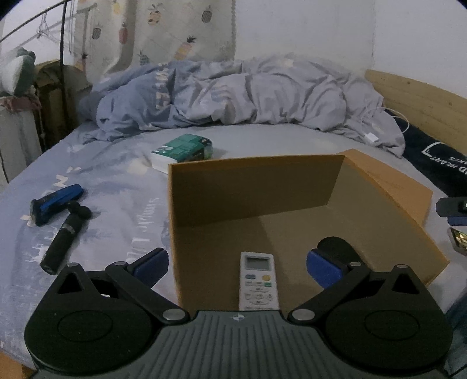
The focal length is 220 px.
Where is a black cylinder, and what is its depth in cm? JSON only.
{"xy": [64, 242], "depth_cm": 26.4}
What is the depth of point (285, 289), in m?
0.255
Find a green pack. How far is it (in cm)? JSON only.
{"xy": [184, 150], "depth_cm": 47.8}
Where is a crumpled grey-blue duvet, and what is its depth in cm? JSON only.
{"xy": [233, 96], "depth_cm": 79.3}
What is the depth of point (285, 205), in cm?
36.8
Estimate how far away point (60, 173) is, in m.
0.466
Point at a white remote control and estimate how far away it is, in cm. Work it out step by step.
Position in the image: (258, 281)
Opposite edges: (239, 281), (276, 281)
Apparent size = 276 - 239 = 37 px
Actual size: about 4.5 cm
Distance from the camera = focal length * actual size / apparent size = 220 * 4.5 / 37 = 26.8 cm
